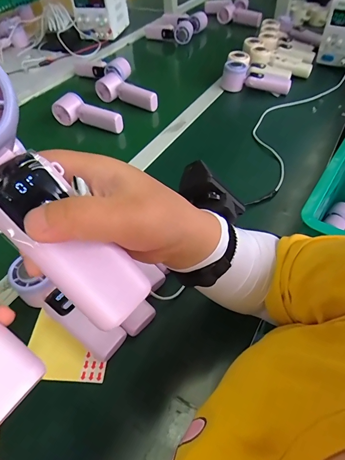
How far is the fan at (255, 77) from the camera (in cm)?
78.3
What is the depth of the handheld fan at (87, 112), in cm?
68.2
